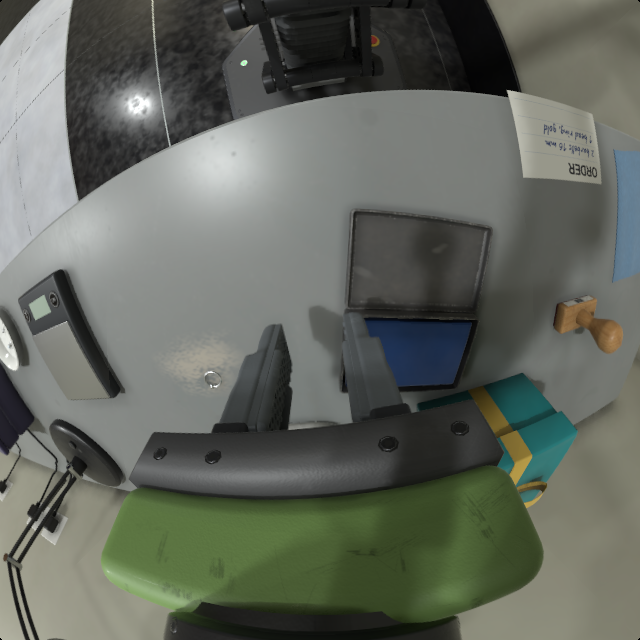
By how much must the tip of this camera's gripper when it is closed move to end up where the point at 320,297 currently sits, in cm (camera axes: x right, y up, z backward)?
(0.2, 2.8, -4.7)

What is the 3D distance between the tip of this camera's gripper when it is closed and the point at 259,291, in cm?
7.0

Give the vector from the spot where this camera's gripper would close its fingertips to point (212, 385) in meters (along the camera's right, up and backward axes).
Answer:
(-0.097, -0.049, -0.079)

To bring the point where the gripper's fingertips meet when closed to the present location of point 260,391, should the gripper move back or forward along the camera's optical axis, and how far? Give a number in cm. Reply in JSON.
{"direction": "back", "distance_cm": 5.6}

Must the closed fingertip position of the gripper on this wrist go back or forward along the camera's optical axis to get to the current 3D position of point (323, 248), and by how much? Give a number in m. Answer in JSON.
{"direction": "forward", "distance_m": 0.031}

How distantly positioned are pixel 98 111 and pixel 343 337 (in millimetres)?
1507

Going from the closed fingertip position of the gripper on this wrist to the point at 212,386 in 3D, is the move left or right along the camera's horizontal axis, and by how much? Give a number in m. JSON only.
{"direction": "left", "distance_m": 0.097}

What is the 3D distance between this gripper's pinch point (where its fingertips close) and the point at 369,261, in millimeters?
72

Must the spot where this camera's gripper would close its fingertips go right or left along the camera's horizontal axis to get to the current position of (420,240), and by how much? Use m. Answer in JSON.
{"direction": "right", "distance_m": 0.073}

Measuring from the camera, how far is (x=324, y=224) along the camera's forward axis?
0.581 ft

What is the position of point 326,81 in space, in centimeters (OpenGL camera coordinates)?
(1.8, 64.6, -53.7)

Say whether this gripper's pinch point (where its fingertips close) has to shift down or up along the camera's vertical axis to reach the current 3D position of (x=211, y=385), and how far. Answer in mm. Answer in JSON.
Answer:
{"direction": "down", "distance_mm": 49}

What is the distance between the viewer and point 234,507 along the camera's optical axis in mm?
45

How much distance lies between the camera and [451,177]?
0.525 ft

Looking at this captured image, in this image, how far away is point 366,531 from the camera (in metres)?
0.038

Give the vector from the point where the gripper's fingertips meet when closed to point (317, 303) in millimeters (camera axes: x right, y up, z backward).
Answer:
(0, 24, -49)

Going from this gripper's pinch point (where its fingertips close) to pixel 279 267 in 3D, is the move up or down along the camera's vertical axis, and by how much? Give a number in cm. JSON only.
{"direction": "up", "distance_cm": 4.9}
